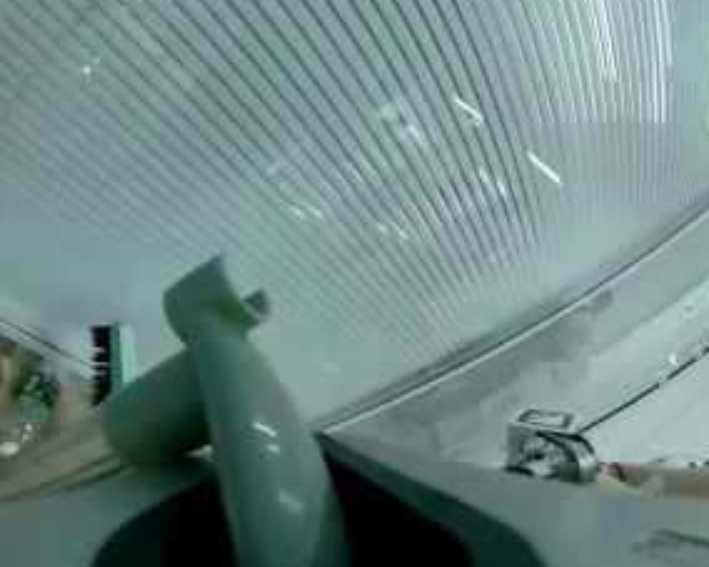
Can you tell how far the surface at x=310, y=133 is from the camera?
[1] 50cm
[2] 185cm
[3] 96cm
1
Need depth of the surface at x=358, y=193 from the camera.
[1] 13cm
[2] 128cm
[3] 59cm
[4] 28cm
3
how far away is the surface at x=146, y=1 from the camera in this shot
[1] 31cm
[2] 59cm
1
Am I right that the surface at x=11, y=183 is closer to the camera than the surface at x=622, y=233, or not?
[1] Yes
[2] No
1
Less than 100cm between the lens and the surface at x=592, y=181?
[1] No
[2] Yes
2
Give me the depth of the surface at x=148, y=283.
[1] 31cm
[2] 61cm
2
